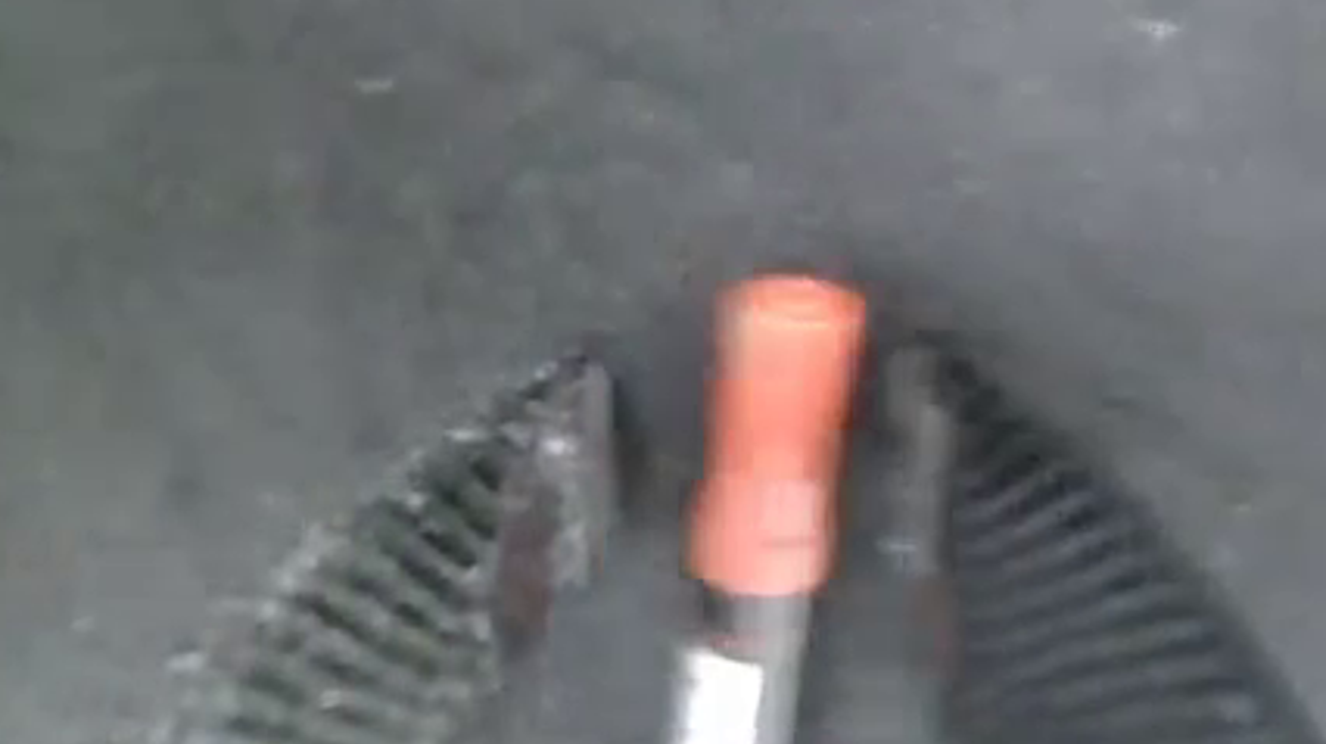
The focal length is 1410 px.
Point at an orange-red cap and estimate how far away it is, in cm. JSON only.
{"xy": [792, 331], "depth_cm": 11.1}
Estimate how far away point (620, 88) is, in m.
0.109
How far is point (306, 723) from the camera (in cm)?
8.7
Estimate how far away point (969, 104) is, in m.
0.110
